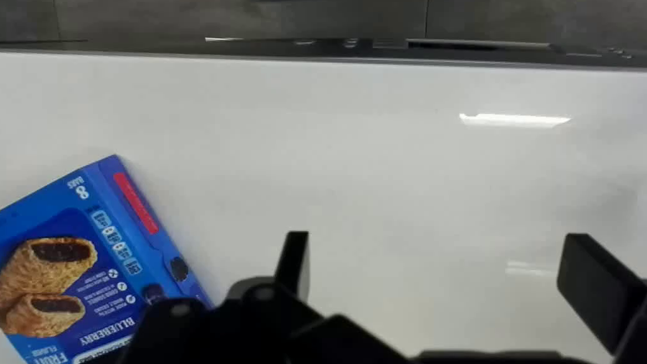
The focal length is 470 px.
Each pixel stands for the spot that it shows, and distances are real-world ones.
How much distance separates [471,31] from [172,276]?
3.201 ft

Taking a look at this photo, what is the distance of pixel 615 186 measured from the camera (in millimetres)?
311

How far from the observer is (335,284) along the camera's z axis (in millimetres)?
363

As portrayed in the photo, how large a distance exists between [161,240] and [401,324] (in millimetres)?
197

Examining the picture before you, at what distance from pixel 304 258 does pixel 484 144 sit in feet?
0.71

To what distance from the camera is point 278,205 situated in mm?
351

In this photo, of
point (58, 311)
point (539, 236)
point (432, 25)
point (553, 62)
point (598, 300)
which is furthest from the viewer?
point (432, 25)

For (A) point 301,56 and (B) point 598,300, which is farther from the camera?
(A) point 301,56

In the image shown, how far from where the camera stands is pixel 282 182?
0.34 metres

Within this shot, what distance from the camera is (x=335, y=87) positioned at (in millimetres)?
319

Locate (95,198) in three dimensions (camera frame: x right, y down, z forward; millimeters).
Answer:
(-154, 12, 324)

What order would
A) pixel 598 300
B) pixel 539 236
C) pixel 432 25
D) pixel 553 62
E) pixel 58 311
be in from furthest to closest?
pixel 432 25 > pixel 58 311 > pixel 539 236 > pixel 553 62 > pixel 598 300

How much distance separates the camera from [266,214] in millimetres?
355

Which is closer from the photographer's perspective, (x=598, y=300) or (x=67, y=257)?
(x=598, y=300)

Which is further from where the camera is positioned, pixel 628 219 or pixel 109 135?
pixel 109 135

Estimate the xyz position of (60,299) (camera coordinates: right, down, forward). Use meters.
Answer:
(-0.193, 0.087, 0.350)

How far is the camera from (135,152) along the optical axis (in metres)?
0.35

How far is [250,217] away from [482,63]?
198mm

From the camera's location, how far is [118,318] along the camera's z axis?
0.35m

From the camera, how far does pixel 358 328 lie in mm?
94

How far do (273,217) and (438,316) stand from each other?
0.15 metres

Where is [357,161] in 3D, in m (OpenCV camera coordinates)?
(0.024, -0.014, 0.332)

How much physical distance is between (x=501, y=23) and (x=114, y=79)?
977 mm
